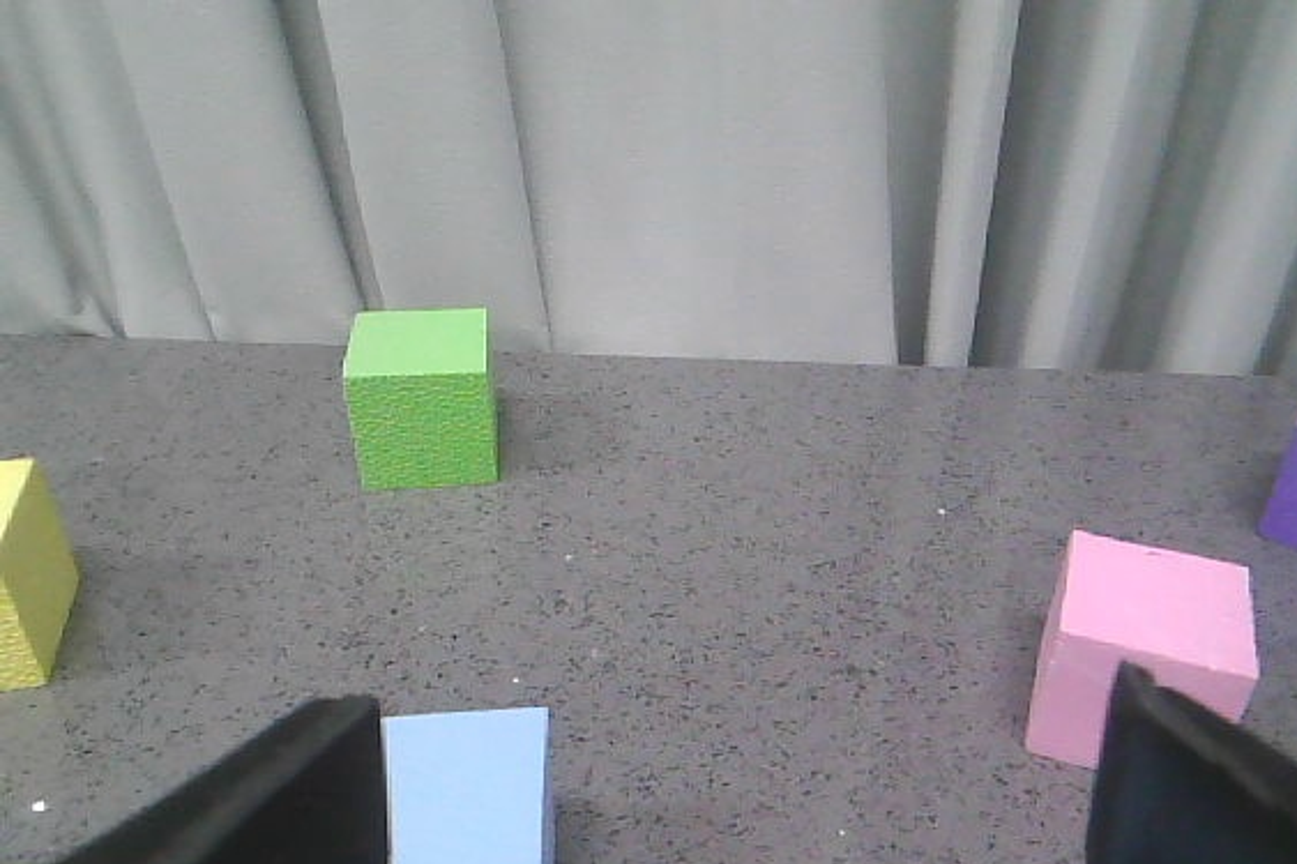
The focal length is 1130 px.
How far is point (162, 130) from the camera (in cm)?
55.1
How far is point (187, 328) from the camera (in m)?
0.63
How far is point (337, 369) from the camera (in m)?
0.61
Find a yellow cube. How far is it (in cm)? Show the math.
Location: (38, 570)
Endpoints: (39, 468), (39, 685)
Size in pixels = 685 − 468 = 217 px
Physical size ≈ 8.1 cm
Distance from the camera = focal length × physical size / size in pixels = 1130 × 8.1 / 217 = 42.2 cm
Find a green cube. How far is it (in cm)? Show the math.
Location: (418, 367)
Endpoints: (415, 311), (424, 484)
Size in pixels = √((424 − 415)² + (484 − 311)²) = 173 px
Physical size ≈ 8.1 cm
Distance from the camera = focal length × physical size / size in pixels = 1130 × 8.1 / 173 = 52.9 cm
